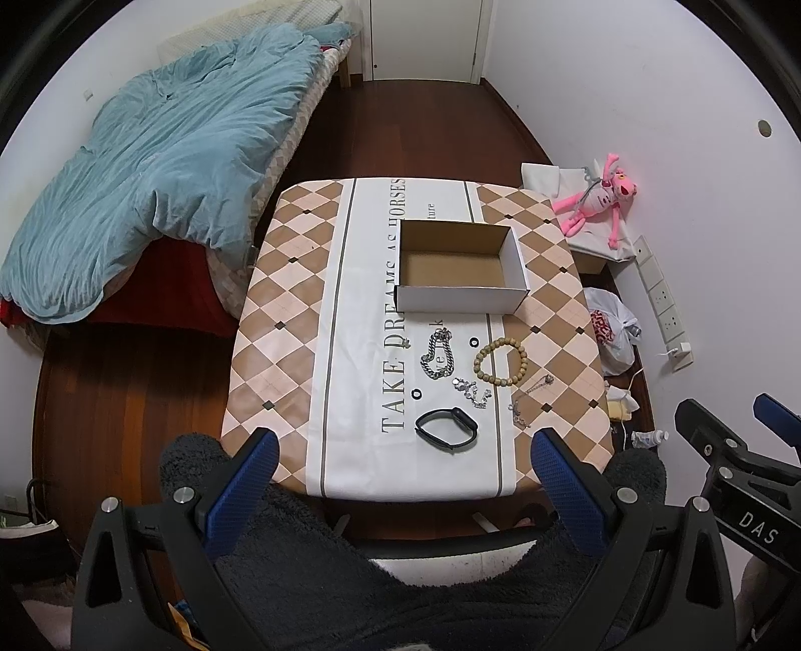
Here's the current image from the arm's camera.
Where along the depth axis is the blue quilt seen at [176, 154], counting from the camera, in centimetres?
38.0
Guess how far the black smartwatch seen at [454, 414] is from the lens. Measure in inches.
14.6
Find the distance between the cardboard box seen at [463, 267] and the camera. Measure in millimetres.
473
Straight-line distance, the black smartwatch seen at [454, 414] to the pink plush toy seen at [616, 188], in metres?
0.910
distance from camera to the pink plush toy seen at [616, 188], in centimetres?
71.5
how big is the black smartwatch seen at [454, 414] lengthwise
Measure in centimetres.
7.5
